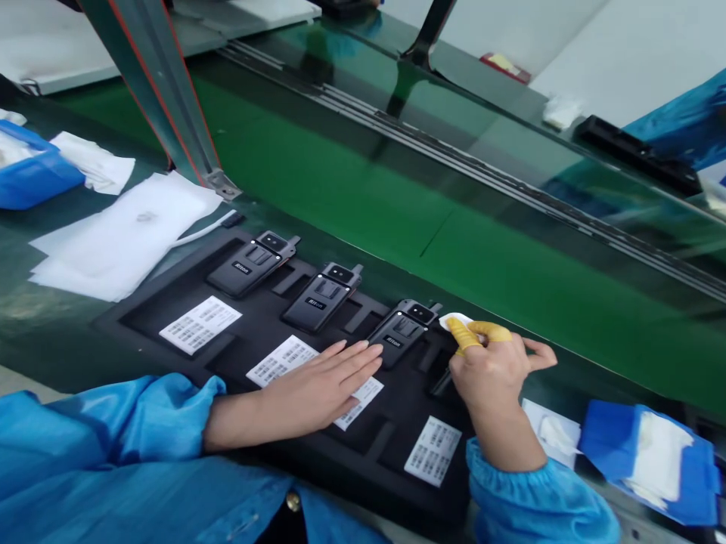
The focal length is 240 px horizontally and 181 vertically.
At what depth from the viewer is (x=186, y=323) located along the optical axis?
289 millimetres

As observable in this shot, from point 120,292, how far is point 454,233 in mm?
560

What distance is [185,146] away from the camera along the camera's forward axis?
29.7 centimetres

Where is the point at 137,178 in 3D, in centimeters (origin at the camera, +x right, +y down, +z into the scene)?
(-34.8, -19.1, 36.1)

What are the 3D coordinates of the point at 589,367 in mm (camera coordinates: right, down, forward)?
(393, 220, 439)

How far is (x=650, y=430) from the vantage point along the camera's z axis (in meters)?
0.34

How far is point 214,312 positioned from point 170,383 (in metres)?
0.11

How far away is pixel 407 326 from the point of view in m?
0.32

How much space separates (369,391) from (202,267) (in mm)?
304

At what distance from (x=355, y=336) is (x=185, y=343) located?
20.9 cm

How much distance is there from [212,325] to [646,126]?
172.2 centimetres

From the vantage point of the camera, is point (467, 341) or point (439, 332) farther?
point (439, 332)

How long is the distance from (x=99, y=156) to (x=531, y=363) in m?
0.68

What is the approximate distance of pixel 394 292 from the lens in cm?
39.3

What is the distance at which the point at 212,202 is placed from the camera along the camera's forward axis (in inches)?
14.41

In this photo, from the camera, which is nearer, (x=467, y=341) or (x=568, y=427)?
(x=467, y=341)

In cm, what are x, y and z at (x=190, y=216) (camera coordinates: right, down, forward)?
(-25.6, -10.8, 35.1)

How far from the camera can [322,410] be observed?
232 millimetres

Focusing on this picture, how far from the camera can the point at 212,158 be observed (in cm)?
34.3

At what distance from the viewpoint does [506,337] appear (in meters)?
0.26
